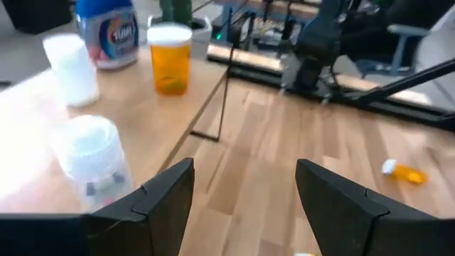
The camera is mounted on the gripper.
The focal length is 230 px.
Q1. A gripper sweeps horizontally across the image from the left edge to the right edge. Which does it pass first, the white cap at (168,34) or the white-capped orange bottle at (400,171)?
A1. the white cap

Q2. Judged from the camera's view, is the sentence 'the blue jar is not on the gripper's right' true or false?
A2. true

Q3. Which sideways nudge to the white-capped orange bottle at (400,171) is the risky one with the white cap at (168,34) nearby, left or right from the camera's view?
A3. left

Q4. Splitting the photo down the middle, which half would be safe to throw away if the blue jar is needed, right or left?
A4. right

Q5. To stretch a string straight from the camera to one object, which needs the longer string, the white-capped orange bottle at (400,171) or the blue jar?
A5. the white-capped orange bottle

